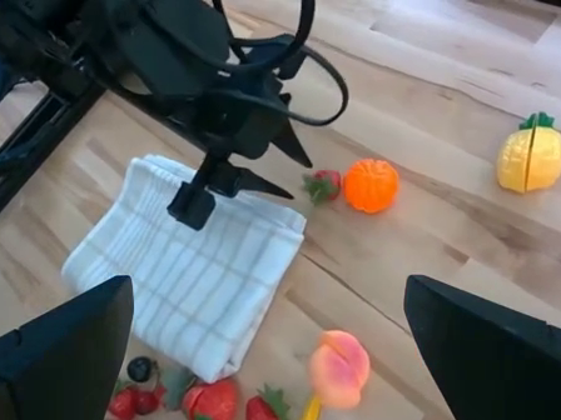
Input: Is the width of the peach @ (x=339, y=358) greater than 100 mm?
Output: No.
Input: right or left: where does the cloth @ (x=207, y=273) have to go to get to the peach @ (x=339, y=358)?
Output: right
Input: With respect to the image's vertical axis, is the cloth @ (x=207, y=273) displaced down or up from the peach @ (x=339, y=358)?
Output: up
